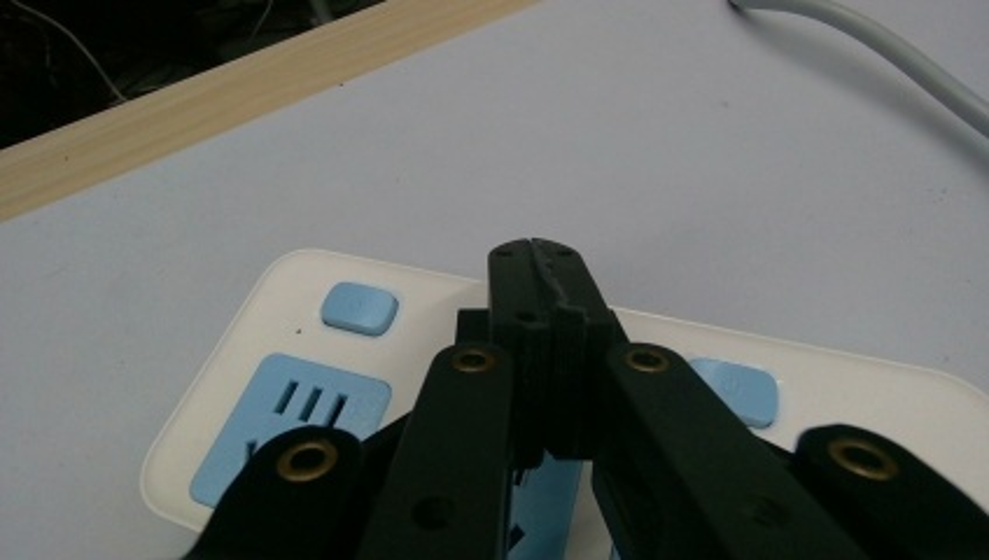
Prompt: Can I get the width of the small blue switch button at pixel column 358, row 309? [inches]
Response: 0.4 in

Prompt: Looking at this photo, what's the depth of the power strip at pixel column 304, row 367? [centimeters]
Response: 11.7 cm

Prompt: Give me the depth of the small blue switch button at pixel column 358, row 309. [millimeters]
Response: 122 mm

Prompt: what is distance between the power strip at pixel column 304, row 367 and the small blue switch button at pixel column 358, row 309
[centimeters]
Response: 1.8 cm

